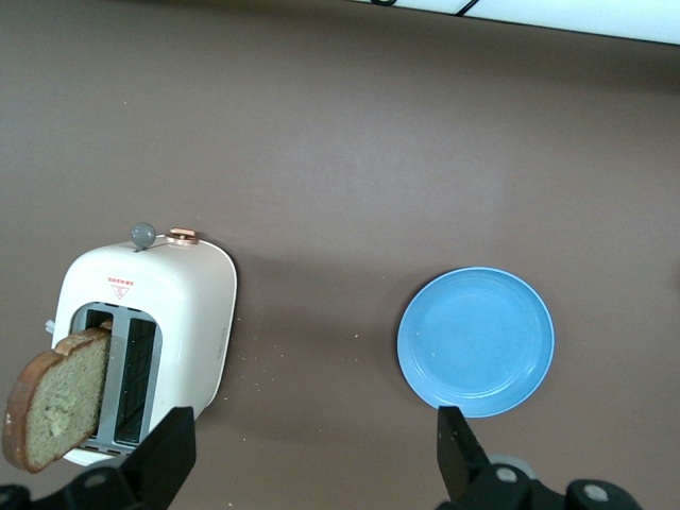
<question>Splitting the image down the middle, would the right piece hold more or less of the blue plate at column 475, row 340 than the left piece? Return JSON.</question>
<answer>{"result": "more"}</answer>
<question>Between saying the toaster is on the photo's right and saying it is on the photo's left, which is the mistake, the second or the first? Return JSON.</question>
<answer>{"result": "the first"}</answer>
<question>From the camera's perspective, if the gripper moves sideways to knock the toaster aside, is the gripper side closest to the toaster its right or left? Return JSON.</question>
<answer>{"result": "left"}</answer>
